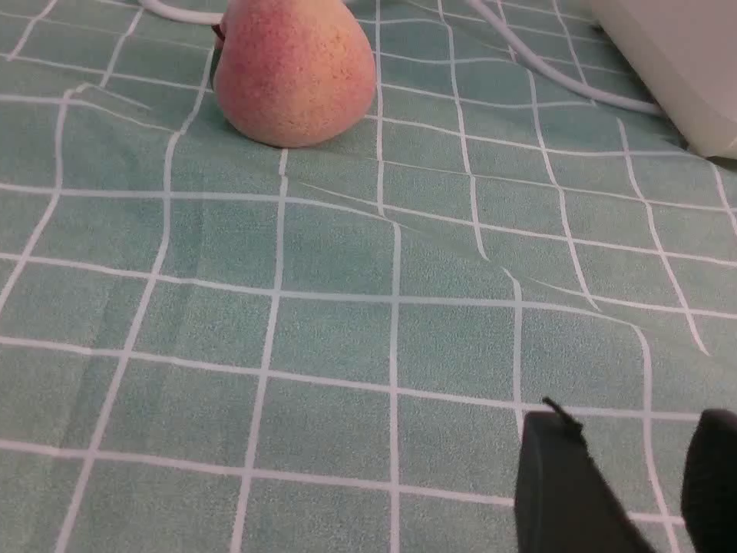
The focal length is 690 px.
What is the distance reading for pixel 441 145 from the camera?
37.1 cm

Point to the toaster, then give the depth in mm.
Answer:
(712, 77), 384 mm

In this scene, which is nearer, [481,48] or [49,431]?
[49,431]

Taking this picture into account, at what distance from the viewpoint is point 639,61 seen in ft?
1.463

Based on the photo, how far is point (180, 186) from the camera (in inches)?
10.95

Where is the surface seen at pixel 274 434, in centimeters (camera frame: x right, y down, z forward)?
(-3.0, 5.1, 22.3)

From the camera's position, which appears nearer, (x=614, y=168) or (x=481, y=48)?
(x=614, y=168)

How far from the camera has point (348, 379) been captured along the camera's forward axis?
24.5 centimetres

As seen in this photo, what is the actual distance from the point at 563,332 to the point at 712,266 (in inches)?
4.90

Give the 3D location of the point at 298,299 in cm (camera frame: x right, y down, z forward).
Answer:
(-2.7, 0.9, 26.6)

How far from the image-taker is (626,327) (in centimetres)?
26.9

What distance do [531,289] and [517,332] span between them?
0.021 metres

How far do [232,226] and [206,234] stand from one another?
0.036ft

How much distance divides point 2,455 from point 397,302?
142mm

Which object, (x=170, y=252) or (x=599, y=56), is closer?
(x=170, y=252)

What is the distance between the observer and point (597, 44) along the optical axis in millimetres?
508

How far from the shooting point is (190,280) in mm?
261

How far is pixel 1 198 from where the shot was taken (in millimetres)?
270
